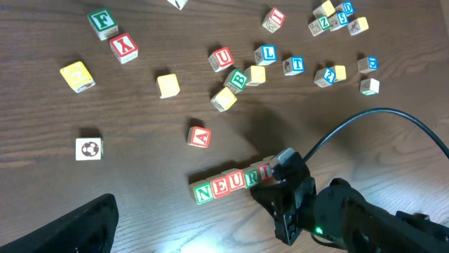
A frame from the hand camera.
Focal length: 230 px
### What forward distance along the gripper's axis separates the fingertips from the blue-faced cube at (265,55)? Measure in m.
about 0.381 m

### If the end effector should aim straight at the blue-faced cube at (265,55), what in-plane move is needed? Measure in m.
right: 0.075 m, then up: 0.002 m

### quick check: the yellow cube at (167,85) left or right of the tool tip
left

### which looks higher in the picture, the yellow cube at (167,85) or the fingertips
the yellow cube at (167,85)

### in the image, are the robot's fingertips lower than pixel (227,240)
no

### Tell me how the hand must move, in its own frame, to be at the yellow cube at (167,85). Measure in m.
left: 0.094 m, then down: 0.029 m, then forward: 0.286 m

